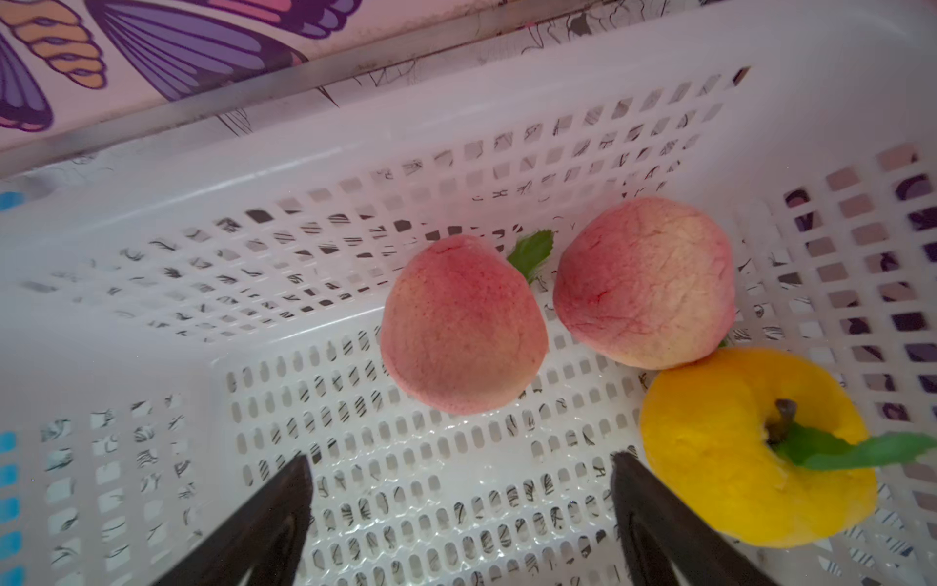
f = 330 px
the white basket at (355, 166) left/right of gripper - left
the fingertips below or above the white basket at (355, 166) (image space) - below
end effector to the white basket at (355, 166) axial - 0.043 metres
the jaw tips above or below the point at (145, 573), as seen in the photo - above
